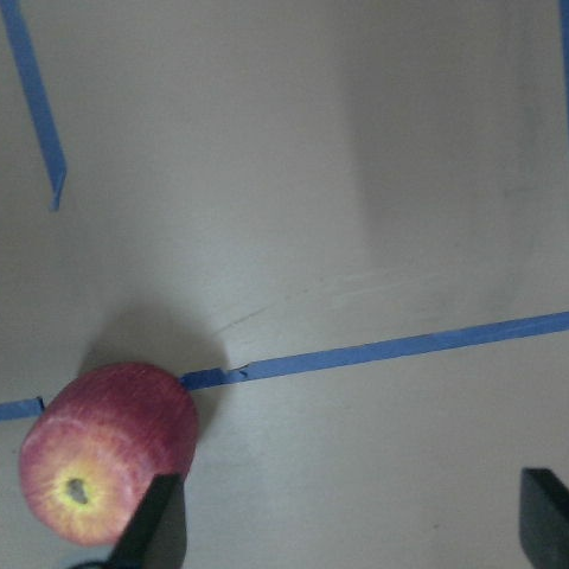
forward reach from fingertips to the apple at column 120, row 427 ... 2.8 inches
